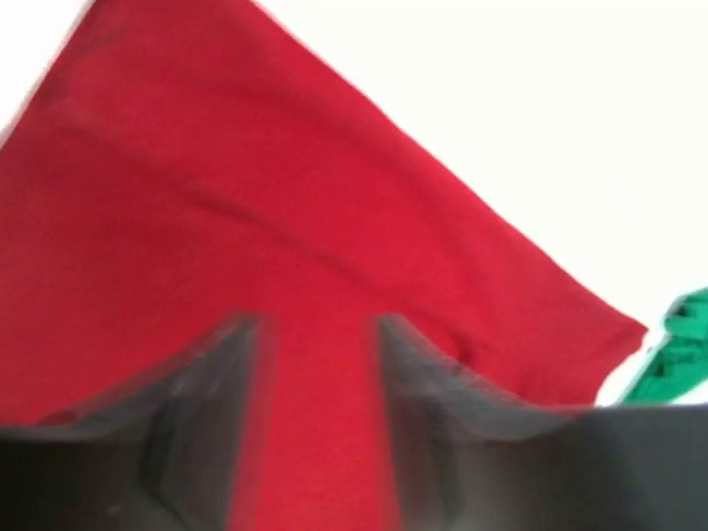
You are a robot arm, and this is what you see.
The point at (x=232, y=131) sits 30.7 centimetres from the camera.
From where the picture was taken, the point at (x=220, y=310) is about 34.2 centimetres away.
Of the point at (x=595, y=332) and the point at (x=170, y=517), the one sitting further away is the point at (x=595, y=332).
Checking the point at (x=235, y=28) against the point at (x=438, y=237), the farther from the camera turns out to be the point at (x=438, y=237).
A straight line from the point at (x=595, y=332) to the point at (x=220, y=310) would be 44.1 centimetres long.
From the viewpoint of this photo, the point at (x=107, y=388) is 31.4 centimetres away.
